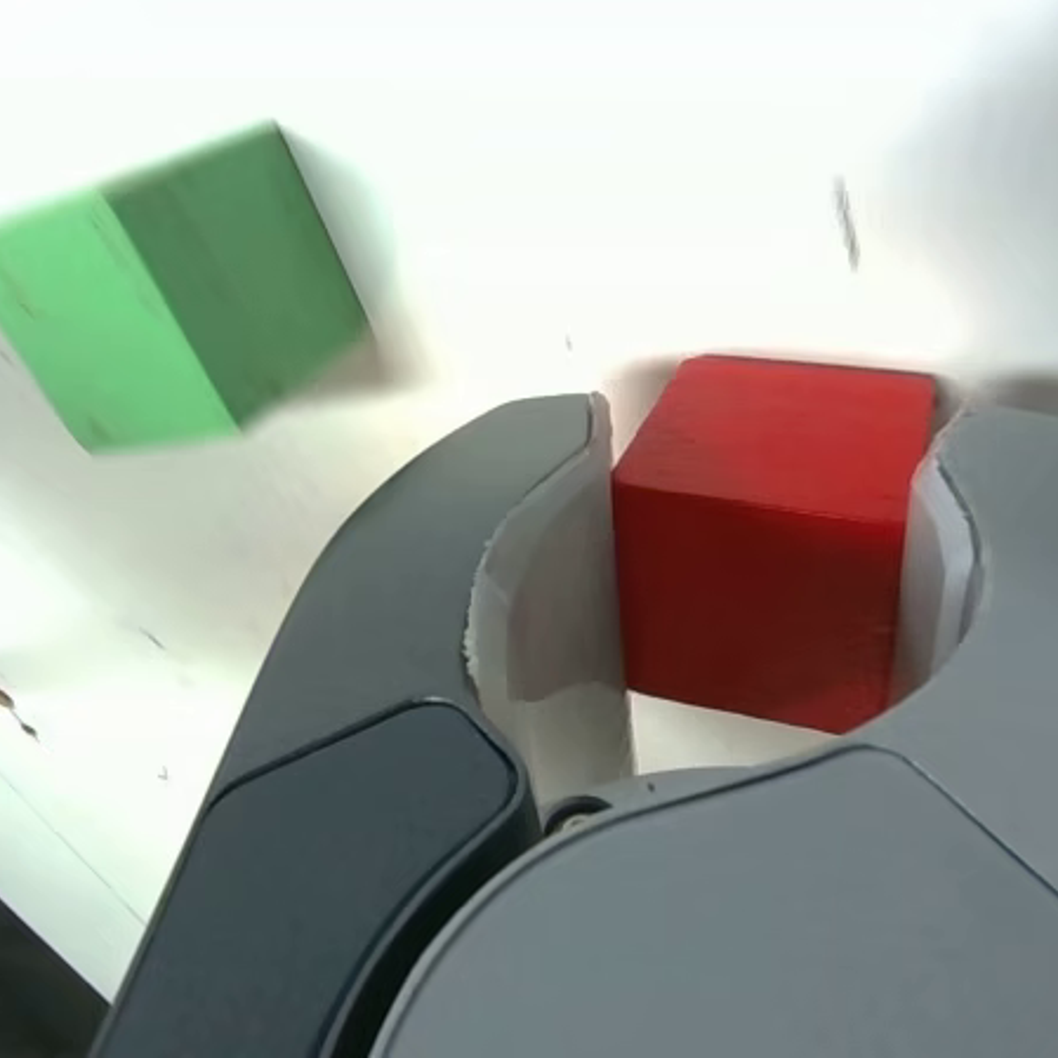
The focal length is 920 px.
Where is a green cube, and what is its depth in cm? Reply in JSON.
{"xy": [173, 298], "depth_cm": 13.5}
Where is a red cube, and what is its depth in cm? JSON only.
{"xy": [764, 479], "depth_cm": 11.4}
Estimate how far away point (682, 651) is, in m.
0.12
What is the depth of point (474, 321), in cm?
16.7
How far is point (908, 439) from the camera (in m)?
0.12
